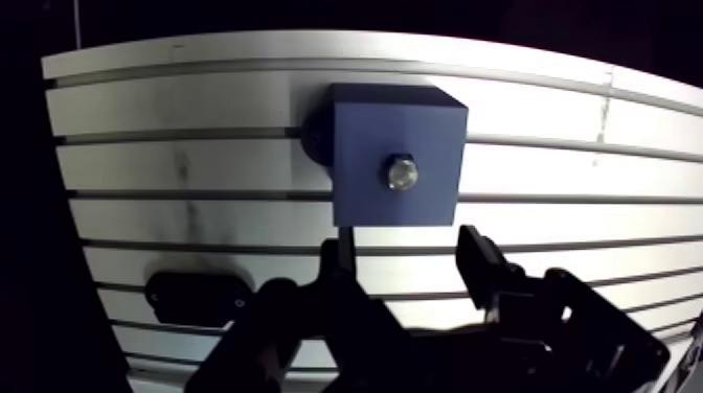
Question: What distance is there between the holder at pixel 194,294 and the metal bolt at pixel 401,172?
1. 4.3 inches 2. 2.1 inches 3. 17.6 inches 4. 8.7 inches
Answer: 4

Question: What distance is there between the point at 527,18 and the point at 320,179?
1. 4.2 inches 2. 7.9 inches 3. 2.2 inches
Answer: 2

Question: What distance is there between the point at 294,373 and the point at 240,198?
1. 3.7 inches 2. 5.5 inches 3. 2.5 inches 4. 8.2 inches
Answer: 4

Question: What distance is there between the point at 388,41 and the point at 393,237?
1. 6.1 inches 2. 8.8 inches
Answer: 1

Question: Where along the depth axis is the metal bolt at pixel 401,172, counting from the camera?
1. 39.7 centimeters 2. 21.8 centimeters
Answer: 2

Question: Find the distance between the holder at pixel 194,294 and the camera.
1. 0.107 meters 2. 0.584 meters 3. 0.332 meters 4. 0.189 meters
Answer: 3

